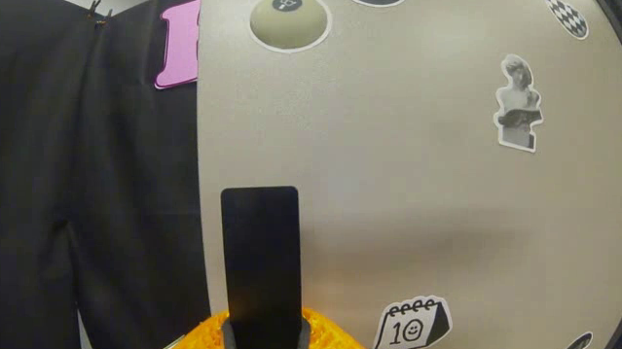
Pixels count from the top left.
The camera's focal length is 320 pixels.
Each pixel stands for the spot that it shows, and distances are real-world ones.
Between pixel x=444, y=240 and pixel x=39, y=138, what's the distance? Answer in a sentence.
Pixel x=39, y=138 lies at a distance from pixel x=444, y=240 of about 99.4 cm.
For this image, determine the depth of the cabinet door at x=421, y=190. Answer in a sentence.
In this image, the depth of the cabinet door at x=421, y=190 is roughly 14.7 cm.
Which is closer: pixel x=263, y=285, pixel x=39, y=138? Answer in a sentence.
Of pixel x=263, y=285 and pixel x=39, y=138, the camera is closer to pixel x=263, y=285.
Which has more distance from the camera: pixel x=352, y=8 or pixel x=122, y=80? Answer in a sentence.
Of the two, pixel x=122, y=80 and pixel x=352, y=8, the farther is pixel x=122, y=80.
